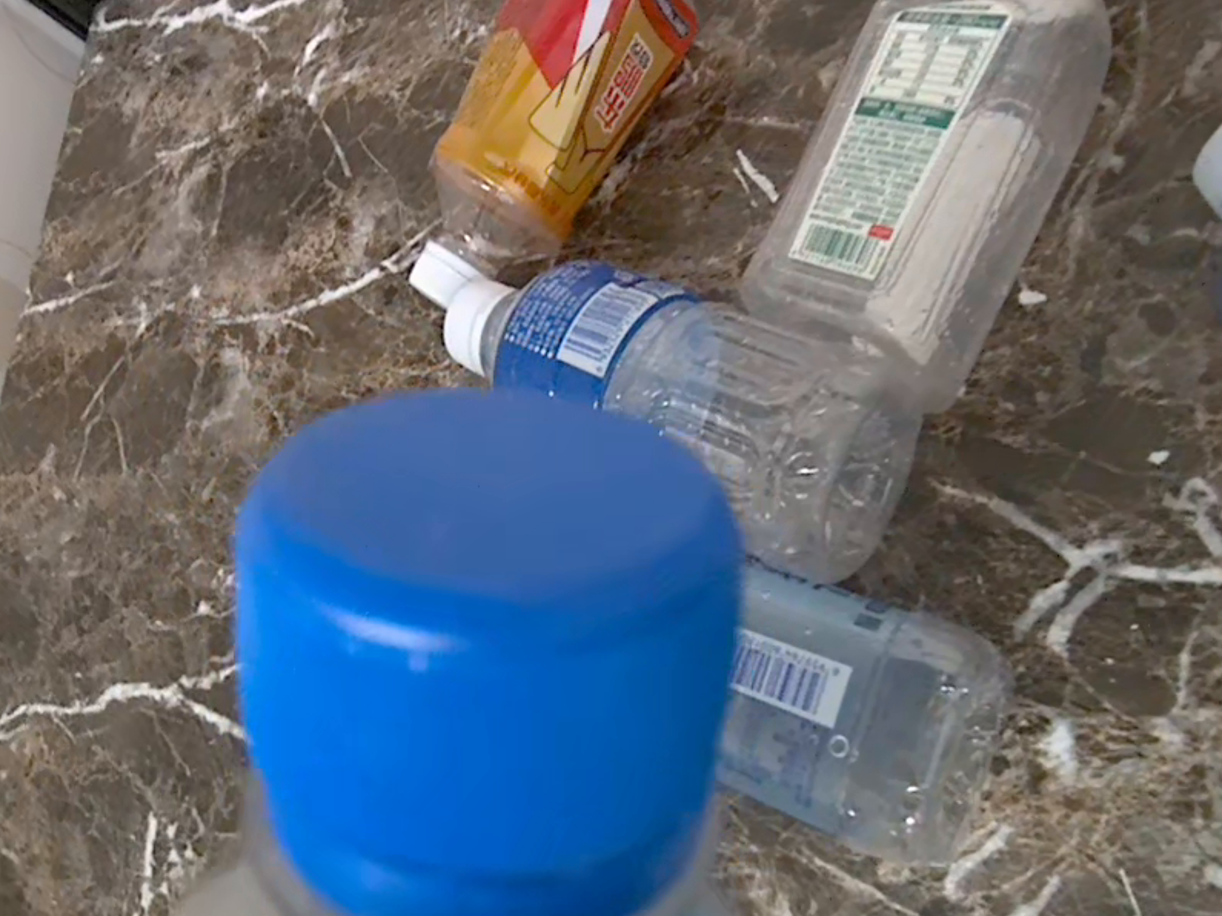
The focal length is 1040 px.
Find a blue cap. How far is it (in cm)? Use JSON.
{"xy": [481, 658], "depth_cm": 5.4}
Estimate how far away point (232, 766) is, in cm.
44.5
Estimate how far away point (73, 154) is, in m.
0.640
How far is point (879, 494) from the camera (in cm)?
29.2
